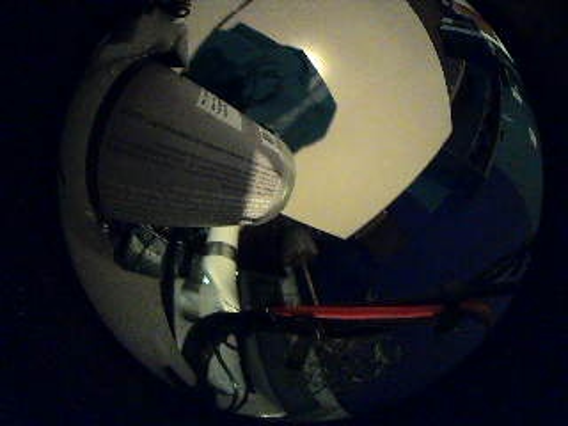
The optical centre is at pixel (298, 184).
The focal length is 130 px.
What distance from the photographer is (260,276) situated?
1892 mm

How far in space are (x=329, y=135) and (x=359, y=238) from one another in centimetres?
168.2

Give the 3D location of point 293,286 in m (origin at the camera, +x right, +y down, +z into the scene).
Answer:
(-0.097, 1.552, 1.582)

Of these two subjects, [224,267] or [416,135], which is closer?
[224,267]

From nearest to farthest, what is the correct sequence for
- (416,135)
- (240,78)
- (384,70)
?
(240,78) < (384,70) < (416,135)

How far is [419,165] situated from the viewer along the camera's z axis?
0.474 metres

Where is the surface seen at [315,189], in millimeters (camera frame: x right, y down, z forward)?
(43, 28, 391)

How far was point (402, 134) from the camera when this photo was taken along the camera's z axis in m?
0.358

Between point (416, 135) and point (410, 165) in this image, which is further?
point (410, 165)

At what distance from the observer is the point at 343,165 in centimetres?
37.0

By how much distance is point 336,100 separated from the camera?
0.266 metres

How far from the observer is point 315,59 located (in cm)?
20.8

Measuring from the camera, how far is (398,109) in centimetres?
30.6

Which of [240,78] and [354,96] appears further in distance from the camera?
[354,96]

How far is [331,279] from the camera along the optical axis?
1392 mm

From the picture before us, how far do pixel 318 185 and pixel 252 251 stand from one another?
1.878m

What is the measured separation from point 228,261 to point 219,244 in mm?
55

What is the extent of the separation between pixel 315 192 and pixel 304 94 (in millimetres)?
272

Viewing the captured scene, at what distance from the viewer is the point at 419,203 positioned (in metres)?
1.090

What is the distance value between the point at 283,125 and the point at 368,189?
388mm

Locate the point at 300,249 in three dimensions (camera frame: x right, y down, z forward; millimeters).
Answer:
(4, 819, 1439)

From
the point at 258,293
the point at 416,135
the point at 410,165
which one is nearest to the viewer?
the point at 416,135

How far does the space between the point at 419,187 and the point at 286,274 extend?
2226 mm
